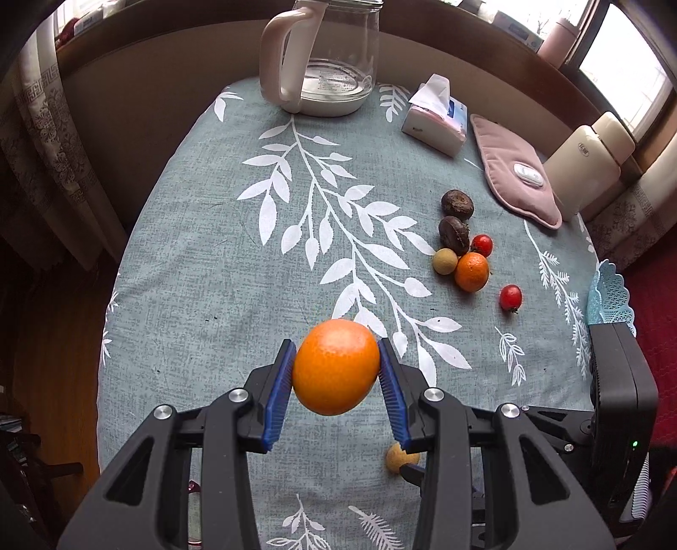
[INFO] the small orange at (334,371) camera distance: 0.10m
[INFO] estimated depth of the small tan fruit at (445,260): 0.24m
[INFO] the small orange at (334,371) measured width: 0.04m
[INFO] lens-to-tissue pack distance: 0.30m
